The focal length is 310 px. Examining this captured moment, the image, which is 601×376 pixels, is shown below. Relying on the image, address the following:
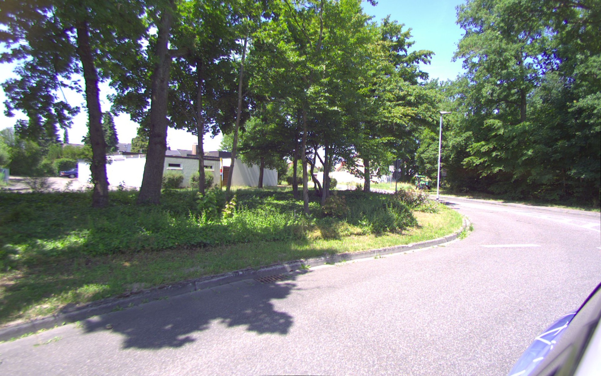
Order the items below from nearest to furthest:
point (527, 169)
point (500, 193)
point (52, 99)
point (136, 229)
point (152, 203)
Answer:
point (136, 229) → point (152, 203) → point (52, 99) → point (527, 169) → point (500, 193)

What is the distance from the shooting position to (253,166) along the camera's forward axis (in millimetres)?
29602

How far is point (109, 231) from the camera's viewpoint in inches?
237

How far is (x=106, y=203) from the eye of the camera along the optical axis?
9258mm

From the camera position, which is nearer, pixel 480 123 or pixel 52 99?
pixel 52 99

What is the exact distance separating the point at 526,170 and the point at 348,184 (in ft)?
42.7

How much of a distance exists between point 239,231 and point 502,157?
25630mm

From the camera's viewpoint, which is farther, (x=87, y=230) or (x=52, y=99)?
(x=52, y=99)

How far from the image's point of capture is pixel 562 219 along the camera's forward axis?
13243 millimetres

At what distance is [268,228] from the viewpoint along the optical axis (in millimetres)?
6999

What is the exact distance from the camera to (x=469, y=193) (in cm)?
3001

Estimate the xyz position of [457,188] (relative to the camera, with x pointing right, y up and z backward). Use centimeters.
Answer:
(1680, -39, -3235)

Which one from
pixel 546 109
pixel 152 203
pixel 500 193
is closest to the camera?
pixel 152 203

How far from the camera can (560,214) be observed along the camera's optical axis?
15794 millimetres

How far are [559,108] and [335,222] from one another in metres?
21.3

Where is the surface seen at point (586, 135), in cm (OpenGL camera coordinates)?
(1733, 283, -1855)

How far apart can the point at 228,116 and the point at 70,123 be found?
6738 mm

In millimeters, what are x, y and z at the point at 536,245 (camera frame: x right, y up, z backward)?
(5837, -1432, -7565)

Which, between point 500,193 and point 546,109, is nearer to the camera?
point 546,109

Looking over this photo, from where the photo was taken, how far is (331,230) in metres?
7.28

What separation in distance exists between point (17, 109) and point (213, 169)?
16.4m

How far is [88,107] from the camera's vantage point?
8418 millimetres

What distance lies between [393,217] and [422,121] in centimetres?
1290
